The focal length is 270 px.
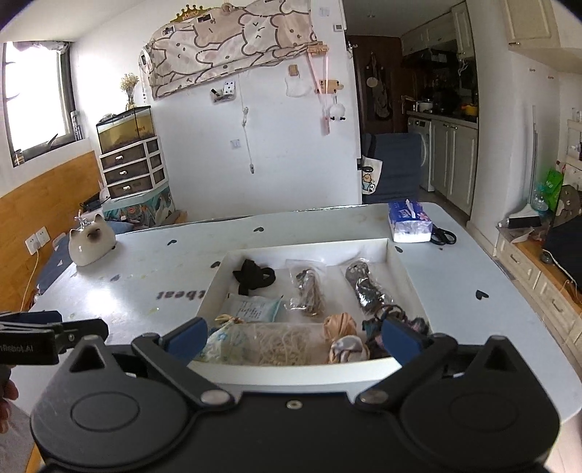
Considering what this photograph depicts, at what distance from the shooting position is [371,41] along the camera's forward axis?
259.2 centimetres

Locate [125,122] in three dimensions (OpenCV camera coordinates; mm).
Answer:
(-946, -716, 1142)

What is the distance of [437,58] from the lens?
2063mm

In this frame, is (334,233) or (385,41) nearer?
(334,233)

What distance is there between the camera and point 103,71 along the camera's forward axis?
1.091 m

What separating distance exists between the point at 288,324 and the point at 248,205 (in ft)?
4.346

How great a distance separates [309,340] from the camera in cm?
34.2

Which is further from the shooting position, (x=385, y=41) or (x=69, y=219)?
(x=385, y=41)

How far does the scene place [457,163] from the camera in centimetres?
203.6

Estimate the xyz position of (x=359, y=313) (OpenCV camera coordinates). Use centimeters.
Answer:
(9.7, 9.5, 40.7)

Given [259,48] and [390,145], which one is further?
[390,145]

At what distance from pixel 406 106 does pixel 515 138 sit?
2071mm

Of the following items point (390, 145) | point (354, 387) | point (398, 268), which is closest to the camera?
point (354, 387)

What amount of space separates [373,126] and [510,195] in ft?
7.339

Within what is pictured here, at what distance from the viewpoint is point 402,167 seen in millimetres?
1502

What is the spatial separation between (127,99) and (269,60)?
2.758ft

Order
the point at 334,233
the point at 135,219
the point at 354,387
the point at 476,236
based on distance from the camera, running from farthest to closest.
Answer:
the point at 476,236, the point at 135,219, the point at 334,233, the point at 354,387

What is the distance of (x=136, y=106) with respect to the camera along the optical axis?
3.948ft

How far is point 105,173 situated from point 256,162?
3.035 feet

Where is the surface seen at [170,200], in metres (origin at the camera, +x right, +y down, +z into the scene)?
(-0.793, -0.329, 1.542)

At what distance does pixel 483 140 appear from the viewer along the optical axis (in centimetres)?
152.7

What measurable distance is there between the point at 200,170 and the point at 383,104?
269.8cm

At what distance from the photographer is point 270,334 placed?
349 millimetres
